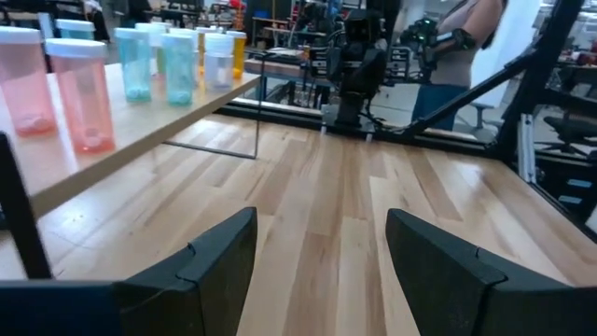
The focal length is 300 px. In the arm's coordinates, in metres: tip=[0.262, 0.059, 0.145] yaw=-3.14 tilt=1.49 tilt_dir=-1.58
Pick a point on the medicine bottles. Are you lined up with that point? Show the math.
Medicine bottles: pixel (83, 93)
Where the gripper would land if lowered straight down: below the picture
Error right in the picture ≈ -0.139 m
Error up in the picture ≈ 0.082 m
Picture right, in the arm's axes = (cos(yaw), sin(yaw)) = (cos(-3.14), sin(-3.14)) = (-1.000, -0.002)
Picture up, in the arm's axes = (-sin(yaw), cos(yaw)) = (0.002, -1.000)
Move = error right × picture right + error up × picture up = -0.139 × (-1.000, -0.002) + 0.082 × (0.002, -1.000) = (0.139, -0.082) m
Target = tip + move = (0.262, 0.059) + (0.139, -0.082) = (0.401, -0.023) m
Distance to move = √(0.139² + (-0.082)²) = 0.161 m
Lined up (within 0.02 m)? 0.161 ≥ 0.02, so no
